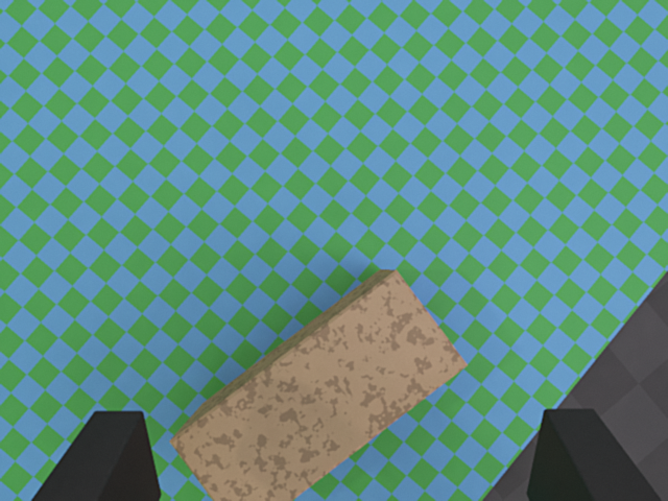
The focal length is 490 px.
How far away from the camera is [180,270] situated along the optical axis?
16.8 cm

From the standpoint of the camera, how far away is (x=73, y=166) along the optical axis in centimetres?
16.9

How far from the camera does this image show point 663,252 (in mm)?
173

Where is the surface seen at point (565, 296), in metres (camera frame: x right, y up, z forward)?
(0.080, -0.016, 0.171)

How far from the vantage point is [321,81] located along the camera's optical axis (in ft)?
0.564

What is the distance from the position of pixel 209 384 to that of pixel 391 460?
6.7 cm

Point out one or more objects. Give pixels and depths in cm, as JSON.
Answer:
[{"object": "box", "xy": [318, 395], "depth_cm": 13.0}]

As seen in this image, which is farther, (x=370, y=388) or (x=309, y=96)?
(x=309, y=96)

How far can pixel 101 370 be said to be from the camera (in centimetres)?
16.7

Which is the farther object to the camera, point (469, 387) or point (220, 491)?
point (469, 387)

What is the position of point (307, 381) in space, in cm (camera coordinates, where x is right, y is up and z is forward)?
(-0.7, -3.5, 13.0)

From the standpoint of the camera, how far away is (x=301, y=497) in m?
0.167

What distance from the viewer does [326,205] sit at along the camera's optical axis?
0.170m

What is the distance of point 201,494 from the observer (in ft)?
0.545

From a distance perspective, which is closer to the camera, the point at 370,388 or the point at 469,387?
the point at 370,388

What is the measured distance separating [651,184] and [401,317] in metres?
0.111

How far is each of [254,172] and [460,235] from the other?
0.075m

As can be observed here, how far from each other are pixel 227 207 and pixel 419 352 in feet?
0.270
